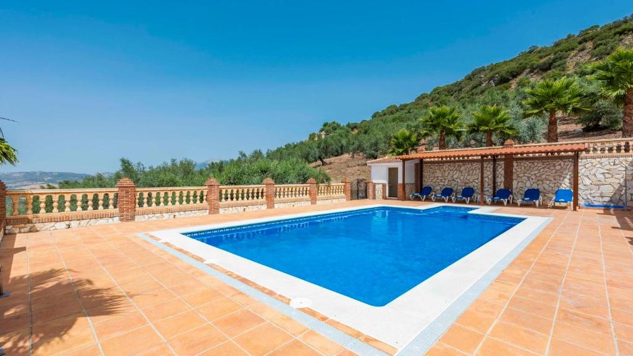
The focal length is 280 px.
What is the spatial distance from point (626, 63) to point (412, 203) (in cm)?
1150

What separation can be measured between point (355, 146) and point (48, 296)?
1321 inches

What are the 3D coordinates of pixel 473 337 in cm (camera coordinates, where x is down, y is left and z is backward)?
(157, -154, -279)

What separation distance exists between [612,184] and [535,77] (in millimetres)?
35180

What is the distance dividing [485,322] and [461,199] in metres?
16.4

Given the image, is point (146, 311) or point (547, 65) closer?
point (146, 311)

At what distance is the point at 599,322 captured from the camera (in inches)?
121

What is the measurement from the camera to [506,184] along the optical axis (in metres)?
16.3

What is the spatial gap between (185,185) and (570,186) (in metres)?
19.9

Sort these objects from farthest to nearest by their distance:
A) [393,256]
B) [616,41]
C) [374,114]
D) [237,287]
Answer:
[374,114], [616,41], [393,256], [237,287]

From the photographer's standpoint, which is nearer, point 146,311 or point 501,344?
point 501,344

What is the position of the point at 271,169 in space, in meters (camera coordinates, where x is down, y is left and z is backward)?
(-0.54, 2.74, -17.16)

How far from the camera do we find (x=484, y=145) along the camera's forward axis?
912 inches

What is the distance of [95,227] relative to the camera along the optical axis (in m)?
9.25

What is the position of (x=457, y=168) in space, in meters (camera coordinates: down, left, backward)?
(-0.61, -8.98, -18.08)

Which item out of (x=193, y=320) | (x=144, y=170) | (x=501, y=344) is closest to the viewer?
(x=501, y=344)

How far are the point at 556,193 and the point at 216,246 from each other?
15.9m

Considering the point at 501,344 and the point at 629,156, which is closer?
the point at 501,344

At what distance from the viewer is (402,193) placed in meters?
19.2

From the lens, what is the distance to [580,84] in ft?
79.9

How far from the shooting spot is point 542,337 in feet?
9.15

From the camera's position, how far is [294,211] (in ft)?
44.7

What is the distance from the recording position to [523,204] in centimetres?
1548
